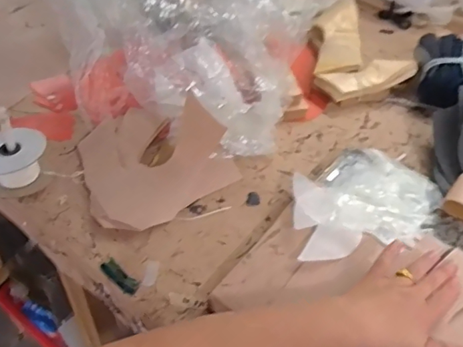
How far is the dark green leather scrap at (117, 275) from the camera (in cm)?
55.7
